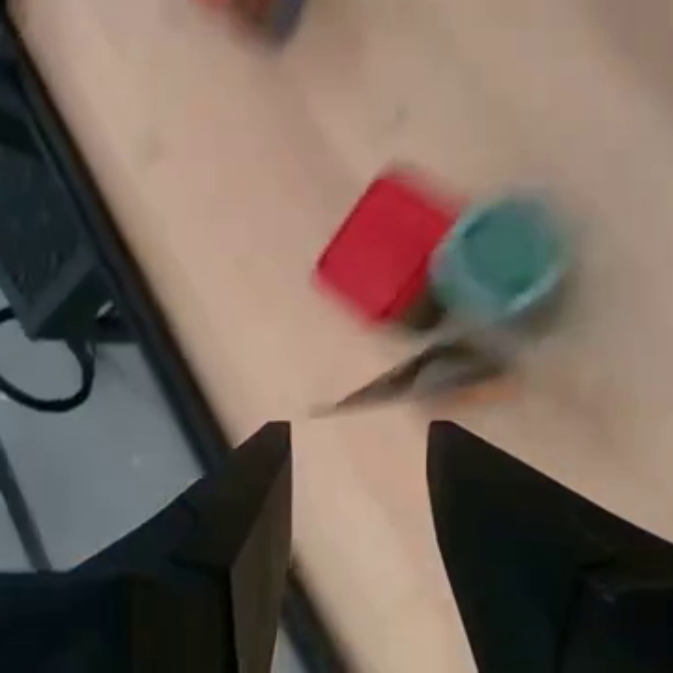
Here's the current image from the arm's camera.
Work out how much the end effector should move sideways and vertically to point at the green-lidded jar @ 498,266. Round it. Right by 2 inches, up by 0 inches.
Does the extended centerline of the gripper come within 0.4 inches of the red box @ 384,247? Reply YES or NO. NO.
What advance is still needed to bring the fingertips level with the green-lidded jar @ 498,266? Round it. About 5 inches.
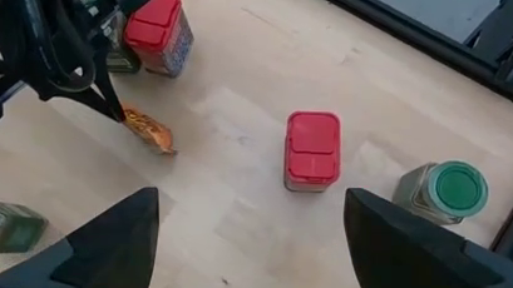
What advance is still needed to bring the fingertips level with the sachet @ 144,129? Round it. About 12 inches.
